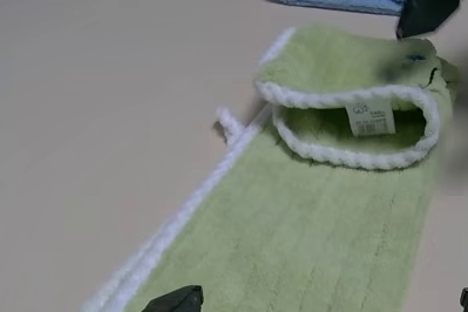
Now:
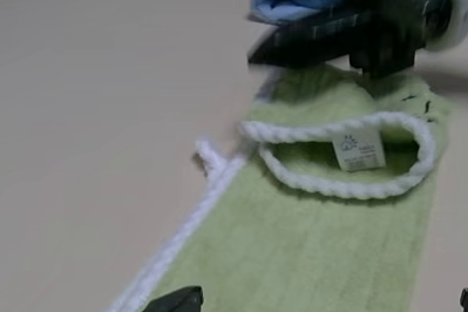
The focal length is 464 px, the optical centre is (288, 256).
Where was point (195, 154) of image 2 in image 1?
[215, 122]
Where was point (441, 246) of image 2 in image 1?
[442, 216]
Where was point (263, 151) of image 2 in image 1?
[276, 120]
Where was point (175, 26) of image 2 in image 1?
[195, 4]
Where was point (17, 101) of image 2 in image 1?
[42, 69]
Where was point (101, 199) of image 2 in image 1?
[122, 161]
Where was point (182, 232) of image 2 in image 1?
[198, 193]
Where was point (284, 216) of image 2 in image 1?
[295, 182]
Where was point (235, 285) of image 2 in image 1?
[246, 241]
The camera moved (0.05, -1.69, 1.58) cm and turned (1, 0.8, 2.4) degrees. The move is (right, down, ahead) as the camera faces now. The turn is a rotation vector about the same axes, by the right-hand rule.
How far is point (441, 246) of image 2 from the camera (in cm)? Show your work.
In image 1: (442, 216)
Lens distortion: small
With the camera's turn undone = (442, 216) rotated by (-1, -0.8, -2.4) degrees = (433, 218)
Disparity in y = 218 − 246 = -28 px
Pixels from centre = 218 − 256 = -38 px
Depth = (focal length × move down − pixels from centre × move ahead) ÷ disparity = (464 × (-1.69) − (-38) × 1.58) ÷ (-28) = (-784.16 − (-60.04)) ÷ (-28) = -724.12 ÷ (-28) = 25.9 cm
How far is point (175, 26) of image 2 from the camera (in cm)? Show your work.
In image 1: (195, 4)
Lens distortion: small
With the camera's turn undone = (195, 4) rotated by (-1, -0.8, -2.4) degrees = (179, 18)
Disparity in y = 18 − 26 = -8 px, too small to triangulate
Estimated depth ≈ 48.4 cm
